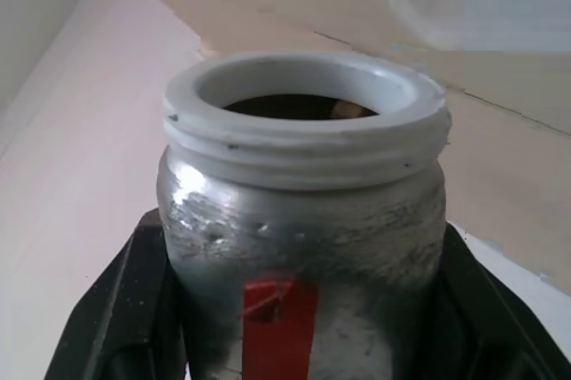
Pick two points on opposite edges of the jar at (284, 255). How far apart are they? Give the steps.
Physical span ≈ 3.9 cm
Endpoints: (168, 250), (438, 262)
Span in the image = √((438 - 168)² + (262 - 250)²) = 270 px
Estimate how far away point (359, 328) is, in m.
0.063
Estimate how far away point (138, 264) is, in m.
0.069
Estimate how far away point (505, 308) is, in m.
0.064
